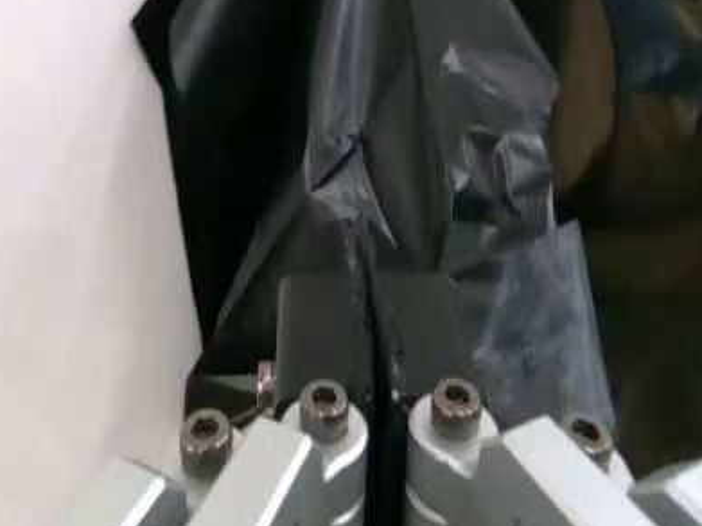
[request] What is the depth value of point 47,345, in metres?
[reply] 0.32 metres.
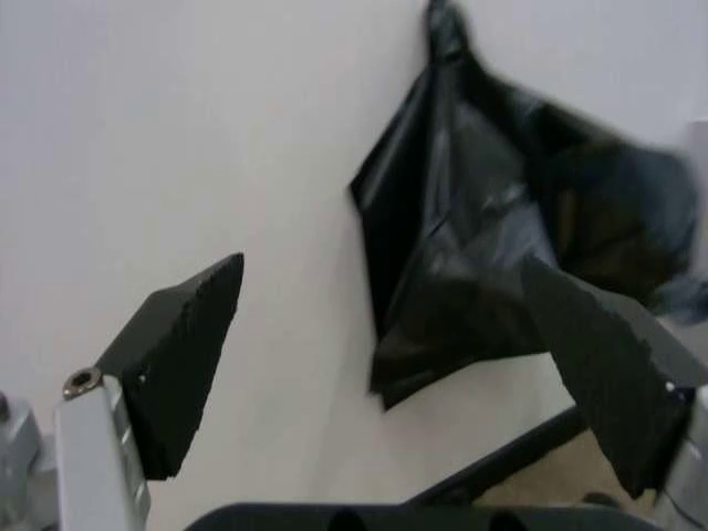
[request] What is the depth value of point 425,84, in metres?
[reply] 0.45 metres.
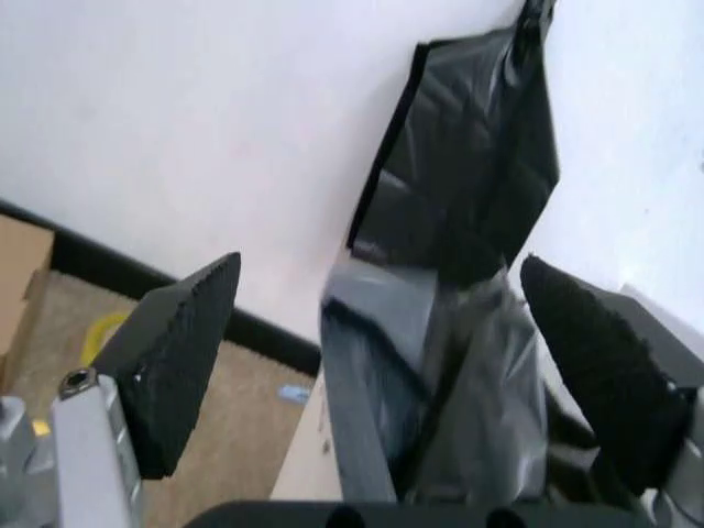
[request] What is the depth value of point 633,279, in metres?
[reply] 0.82 metres.
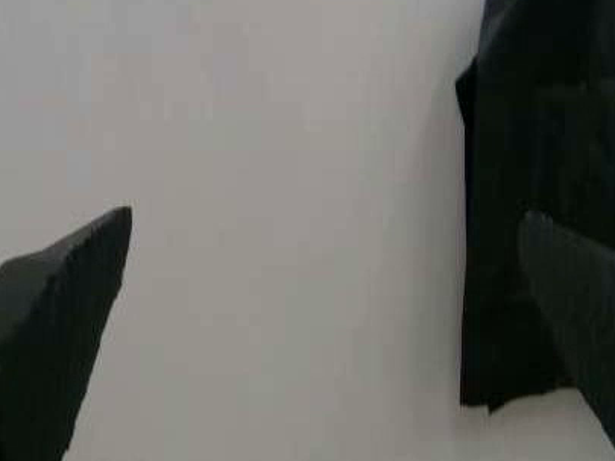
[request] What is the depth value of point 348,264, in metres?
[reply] 0.51 metres.
